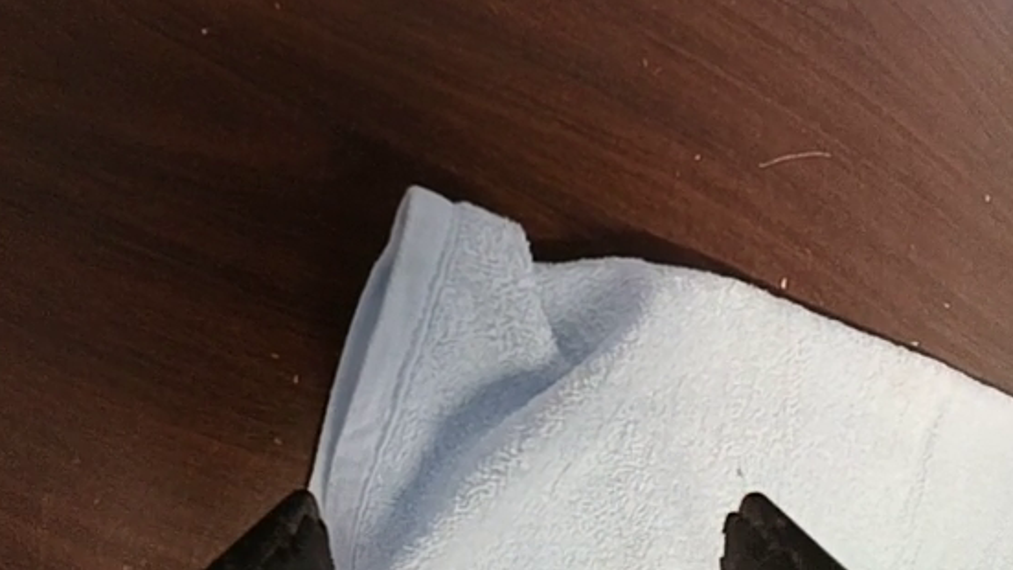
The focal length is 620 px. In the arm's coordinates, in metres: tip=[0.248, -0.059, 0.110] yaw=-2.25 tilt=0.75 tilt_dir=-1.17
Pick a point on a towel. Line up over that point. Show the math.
Towel: pixel (548, 434)
Spot straight below the gripper: (407, 448)
Offset right in the image ≈ 0.046 m
Offset up in the image ≈ 0.004 m
Image right, in the arm's axes = (cos(yaw), sin(yaw)) = (cos(-2.25), sin(-2.25)) = (-0.628, -0.778)
Image up, in the arm's axes = (-sin(yaw), cos(yaw)) = (0.778, -0.628)
Move = offset right * image right + offset up * image up = 0.046 * (-0.628, -0.778) + 0.004 * (0.778, -0.628) = (-0.026, -0.038) m
New position = tip + move = (0.248, -0.059) + (-0.026, -0.038) = (0.222, -0.097) m
Length of the move = sqrt((-0.026)^2 + (-0.038)^2) = 0.046 m
Lined up before the move (within 0.02 m)? 0.046 >= 0.02, so no
